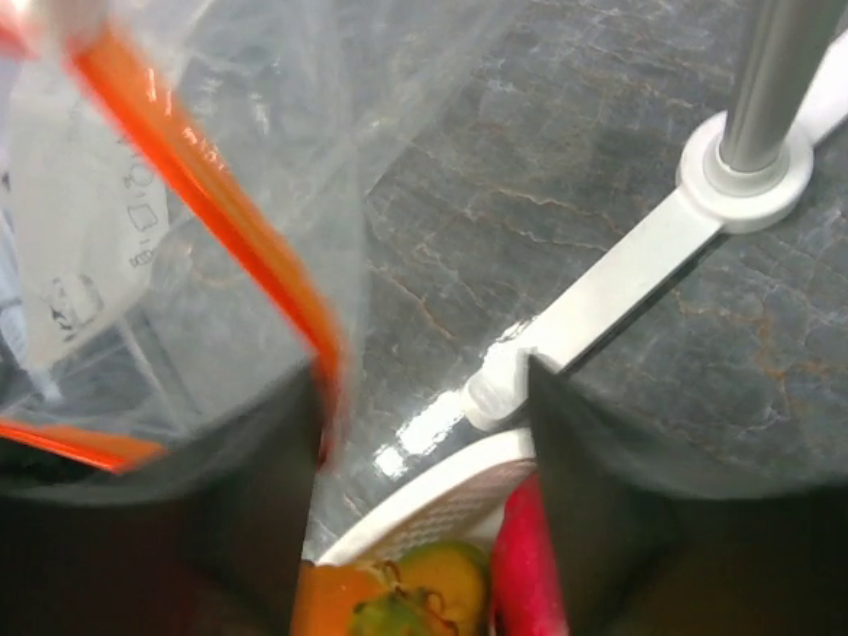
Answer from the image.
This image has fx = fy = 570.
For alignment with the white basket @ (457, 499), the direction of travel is right.
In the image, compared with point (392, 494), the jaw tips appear higher.
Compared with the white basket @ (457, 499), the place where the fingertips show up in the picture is higher.
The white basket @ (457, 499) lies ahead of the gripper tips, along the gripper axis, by 1.2cm.
